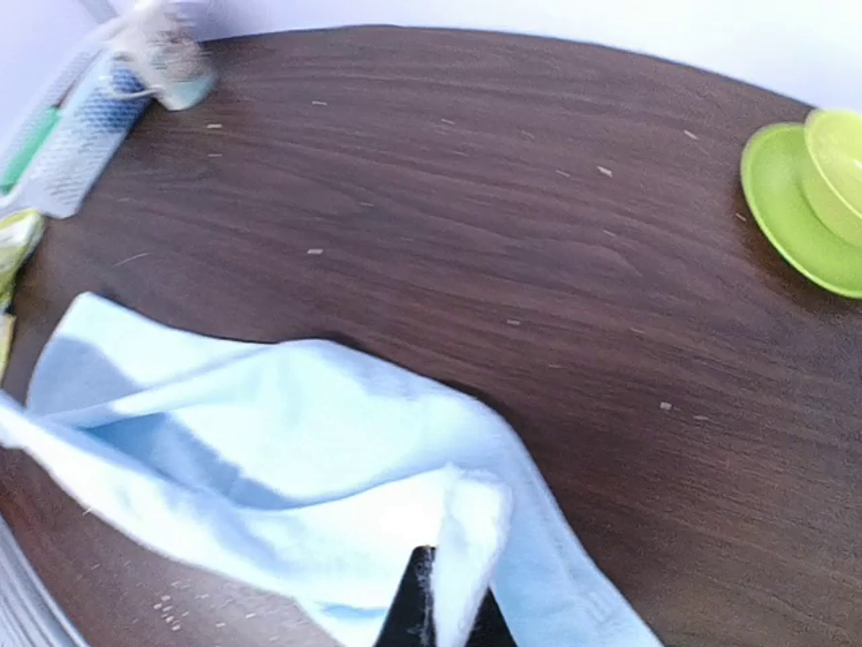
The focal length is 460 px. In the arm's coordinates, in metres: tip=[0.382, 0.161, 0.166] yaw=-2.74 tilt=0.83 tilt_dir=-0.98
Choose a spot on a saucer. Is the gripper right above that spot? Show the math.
Saucer: pixel (830, 262)
Going straight down, the gripper lands at: (504, 525)
Gap right in the image: about 0.247 m
Gap up in the image: about 0.139 m
Image right, in the arm's axes = (cos(yaw), sin(yaw)) = (cos(-2.74), sin(-2.74)) = (-0.920, -0.391)
Image up, in the arm's axes = (-sin(yaw), cos(yaw)) = (0.391, -0.920)
Move = gap right * image right + gap up * image up = 0.247 * (-0.920, -0.391) + 0.139 * (0.391, -0.920) = (-0.173, -0.224) m
Goal = tip + move = (0.382, 0.161) + (-0.173, -0.224) = (0.209, -0.063) m
Length of the move = sqrt((-0.173)^2 + (-0.224)^2) = 0.283 m
Lined up (within 0.02 m)? 0.283 >= 0.02, so no
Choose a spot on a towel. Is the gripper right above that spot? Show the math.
Towel: pixel (288, 468)
Going straight down, the gripper lands at: (504, 525)
Gap right in the image: about -0.134 m
Gap up in the image: about 0.034 m
Image right, in the arm's axes = (cos(yaw), sin(yaw)) = (cos(-2.74), sin(-2.74)) = (-0.920, -0.391)
Image up, in the arm's axes = (-sin(yaw), cos(yaw)) = (0.391, -0.920)
Move = gap right * image right + gap up * image up = -0.134 * (-0.920, -0.391) + 0.034 * (0.391, -0.920) = (0.137, 0.021) m
Goal = tip + move = (0.382, 0.161) + (0.137, 0.021) = (0.519, 0.182) m
Length of the move = sqrt(0.137^2 + 0.021^2) = 0.139 m
Lined up (within 0.02 m)? 0.139 >= 0.02, so no
